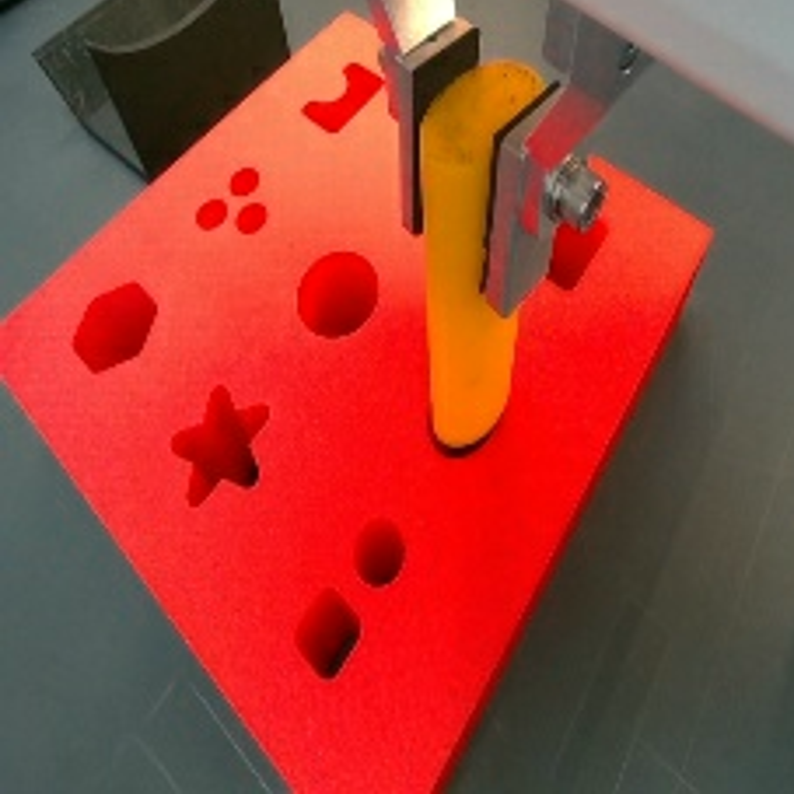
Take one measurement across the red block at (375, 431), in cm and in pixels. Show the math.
Real size: about 23.1 cm
Edge pixels: (74, 258), (565, 541)
Size in the image = sqrt((565 - 74)^2 + (541 - 258)^2) = 567 px
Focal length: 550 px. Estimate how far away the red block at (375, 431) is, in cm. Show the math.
Depth = focal length * real size / size in the image = 550 * 23.1 / 567 = 22.4 cm
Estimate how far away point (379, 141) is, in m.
0.27
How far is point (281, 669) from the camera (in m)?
0.17
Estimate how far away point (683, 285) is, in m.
0.23
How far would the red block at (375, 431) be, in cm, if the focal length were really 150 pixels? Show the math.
Depth = focal length * real size / size in the image = 150 * 23.1 / 567 = 6.1 cm
